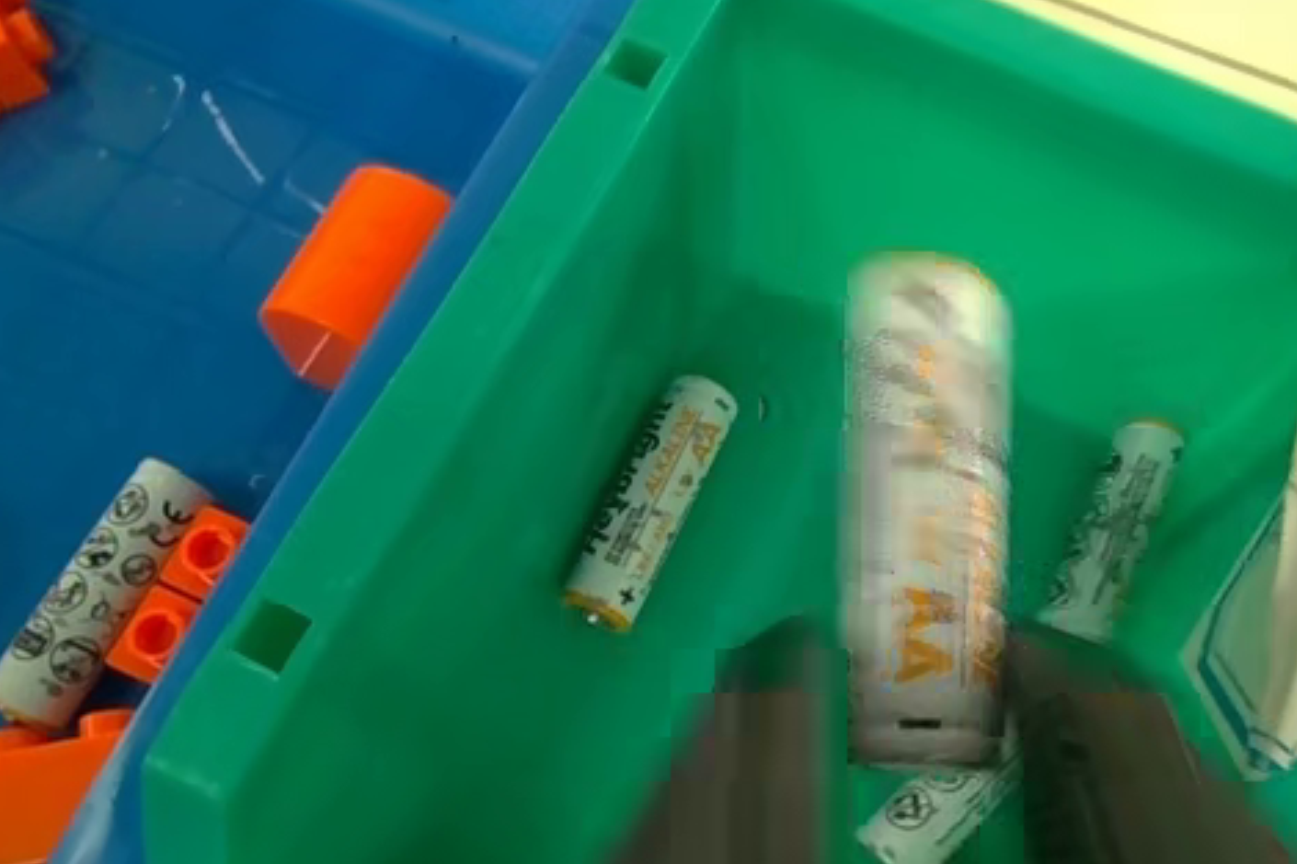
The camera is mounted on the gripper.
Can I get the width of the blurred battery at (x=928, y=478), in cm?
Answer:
approx. 1.6 centimetres
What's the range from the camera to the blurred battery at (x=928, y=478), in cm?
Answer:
approx. 10.1 centimetres
